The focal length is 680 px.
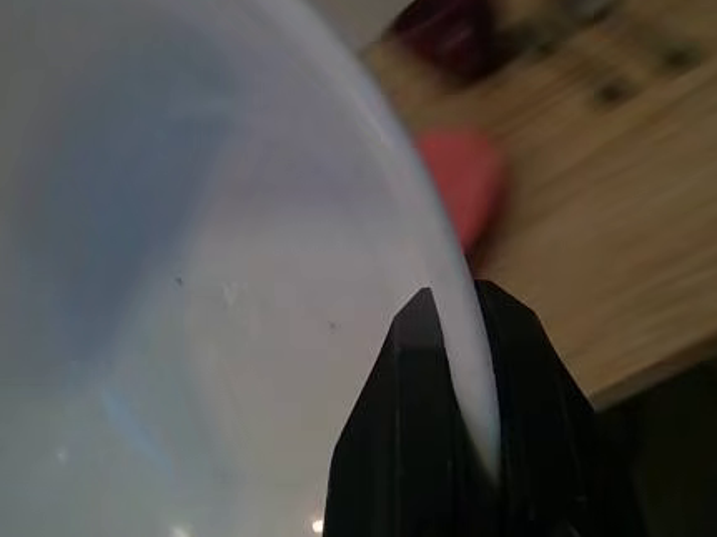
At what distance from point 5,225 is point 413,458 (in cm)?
11.4

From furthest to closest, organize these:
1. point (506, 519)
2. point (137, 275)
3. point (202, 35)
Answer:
1. point (137, 275)
2. point (202, 35)
3. point (506, 519)

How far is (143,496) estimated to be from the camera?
0.15 metres

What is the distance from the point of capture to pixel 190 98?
0.12 meters

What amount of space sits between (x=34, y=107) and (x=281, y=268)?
57mm

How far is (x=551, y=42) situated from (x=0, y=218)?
0.41 m

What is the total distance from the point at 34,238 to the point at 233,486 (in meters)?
0.07

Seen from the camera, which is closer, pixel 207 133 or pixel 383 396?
pixel 383 396

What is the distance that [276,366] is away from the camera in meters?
0.14

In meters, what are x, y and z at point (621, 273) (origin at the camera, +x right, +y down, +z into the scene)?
(0.111, 0.002, 0.281)

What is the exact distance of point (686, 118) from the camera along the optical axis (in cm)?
31.7

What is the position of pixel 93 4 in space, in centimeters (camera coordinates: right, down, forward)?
(-4.3, -4.3, 10.7)

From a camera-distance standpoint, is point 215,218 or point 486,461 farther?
point 215,218

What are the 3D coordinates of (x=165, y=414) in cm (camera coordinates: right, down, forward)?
(-4.2, 3.2, 15.2)

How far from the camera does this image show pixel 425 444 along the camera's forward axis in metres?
0.07

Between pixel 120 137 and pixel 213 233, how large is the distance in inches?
1.04

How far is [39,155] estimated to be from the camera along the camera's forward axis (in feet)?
0.45

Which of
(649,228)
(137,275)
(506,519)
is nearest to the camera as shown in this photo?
(506,519)

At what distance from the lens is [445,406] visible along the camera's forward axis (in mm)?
72

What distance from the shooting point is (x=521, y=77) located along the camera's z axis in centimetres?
45.1

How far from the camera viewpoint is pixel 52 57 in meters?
0.12

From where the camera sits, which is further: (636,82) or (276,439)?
(636,82)

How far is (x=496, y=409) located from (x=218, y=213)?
0.257 ft
